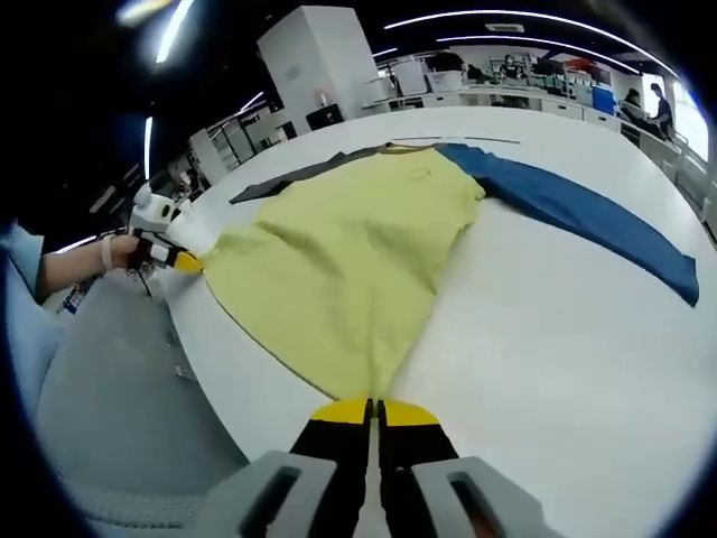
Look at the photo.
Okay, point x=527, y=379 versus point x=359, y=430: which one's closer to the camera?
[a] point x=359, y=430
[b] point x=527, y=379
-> [a] point x=359, y=430
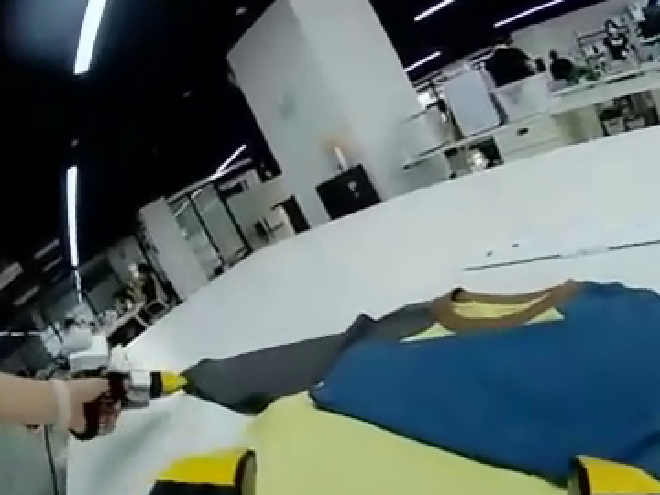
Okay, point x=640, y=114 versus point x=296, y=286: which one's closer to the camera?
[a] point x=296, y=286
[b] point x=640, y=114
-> [a] point x=296, y=286
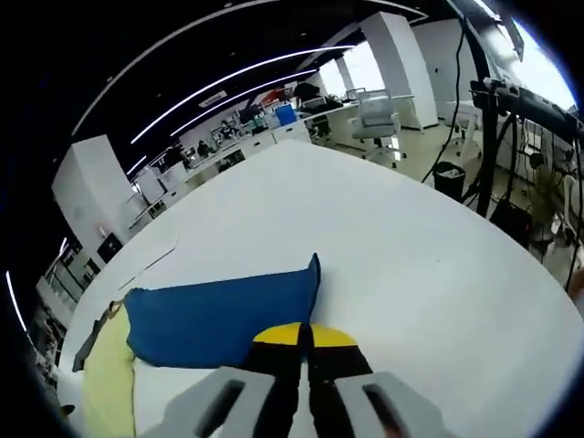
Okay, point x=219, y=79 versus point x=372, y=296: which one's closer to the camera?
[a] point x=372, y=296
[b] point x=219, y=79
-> [a] point x=372, y=296
